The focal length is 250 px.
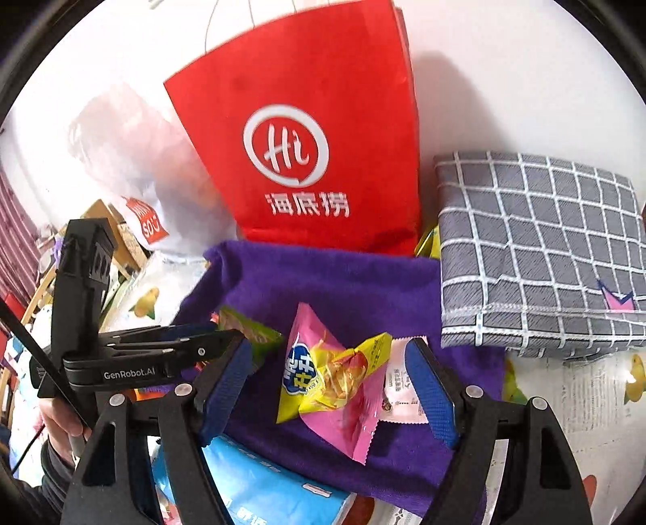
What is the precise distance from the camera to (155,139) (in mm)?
229

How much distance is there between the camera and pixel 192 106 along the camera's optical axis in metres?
0.176

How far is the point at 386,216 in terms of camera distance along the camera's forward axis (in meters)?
0.228

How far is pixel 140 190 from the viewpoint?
24.4 cm

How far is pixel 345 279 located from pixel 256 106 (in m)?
0.198

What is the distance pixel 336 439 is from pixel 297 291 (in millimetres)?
173

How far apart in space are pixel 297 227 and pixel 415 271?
0.458 ft

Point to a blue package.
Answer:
(258, 485)

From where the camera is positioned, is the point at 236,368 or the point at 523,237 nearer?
the point at 236,368

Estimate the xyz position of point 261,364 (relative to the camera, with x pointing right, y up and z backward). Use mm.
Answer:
(-66, -88, -229)

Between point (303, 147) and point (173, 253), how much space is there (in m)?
0.301

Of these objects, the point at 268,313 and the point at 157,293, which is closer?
the point at 268,313

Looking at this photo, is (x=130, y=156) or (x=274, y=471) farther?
(x=130, y=156)

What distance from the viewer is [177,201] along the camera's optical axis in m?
0.276

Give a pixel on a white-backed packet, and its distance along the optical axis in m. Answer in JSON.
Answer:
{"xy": [399, 383], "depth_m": 0.178}

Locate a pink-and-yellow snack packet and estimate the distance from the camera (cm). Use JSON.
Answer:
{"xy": [334, 383], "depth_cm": 15.4}

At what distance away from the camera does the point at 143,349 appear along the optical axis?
0.406 feet

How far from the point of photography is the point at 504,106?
7.40 inches

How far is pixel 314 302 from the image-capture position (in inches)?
10.75

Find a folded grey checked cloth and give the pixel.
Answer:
[544, 250]

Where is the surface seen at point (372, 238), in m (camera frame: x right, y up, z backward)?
(0.046, 0.038, -0.254)
